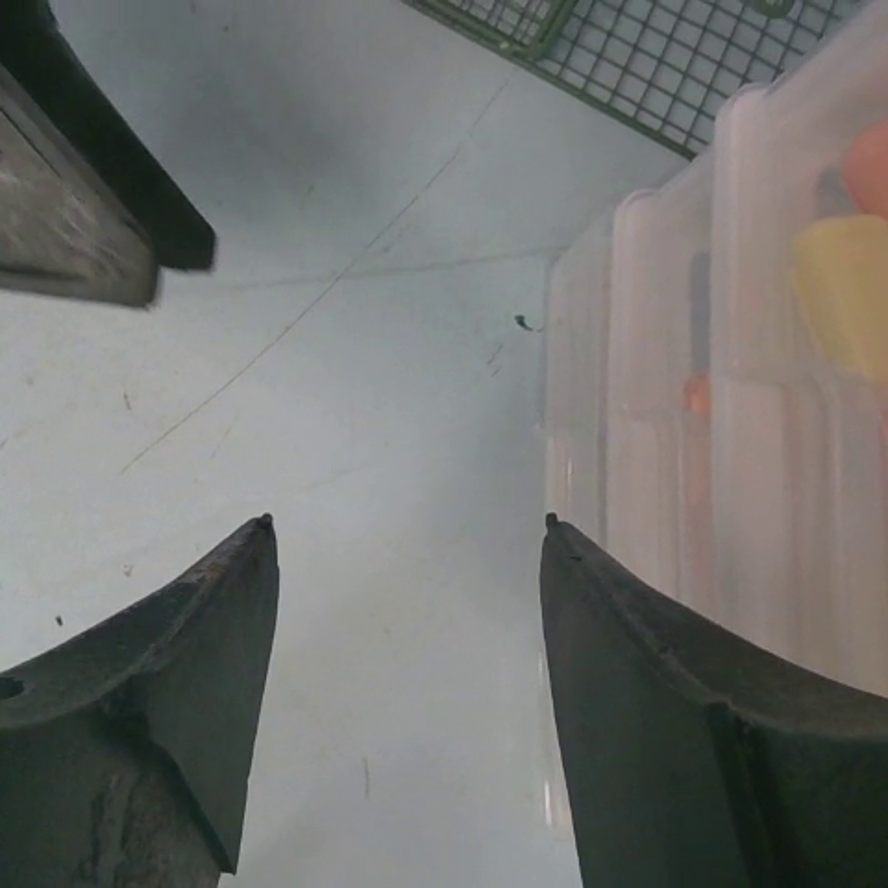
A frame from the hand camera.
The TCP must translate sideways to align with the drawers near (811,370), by 86 mm right.
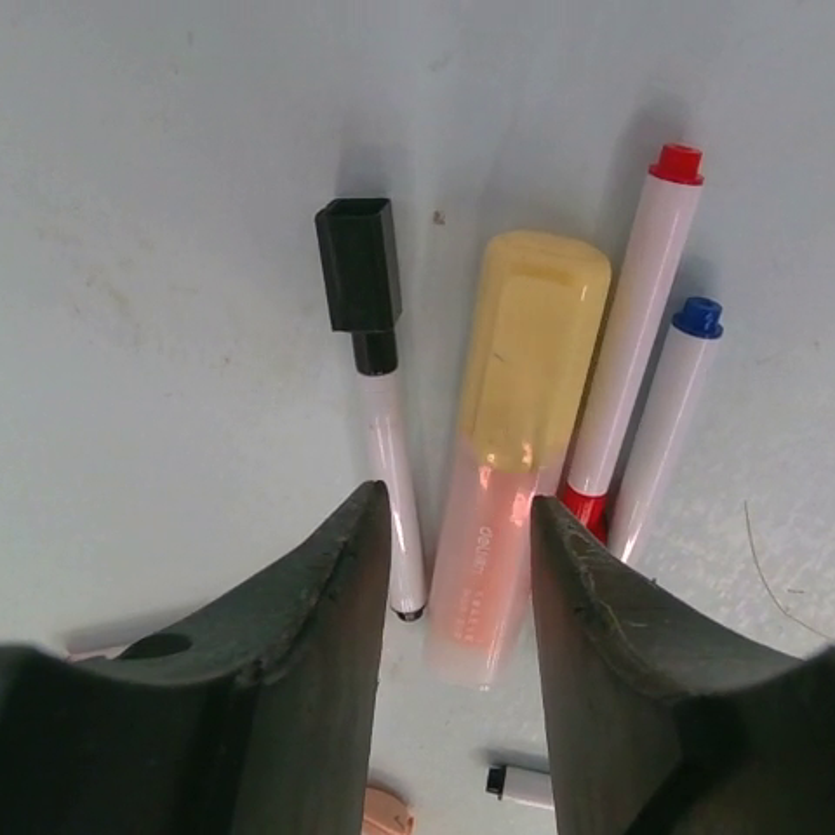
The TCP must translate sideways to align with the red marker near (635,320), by 34 mm right.
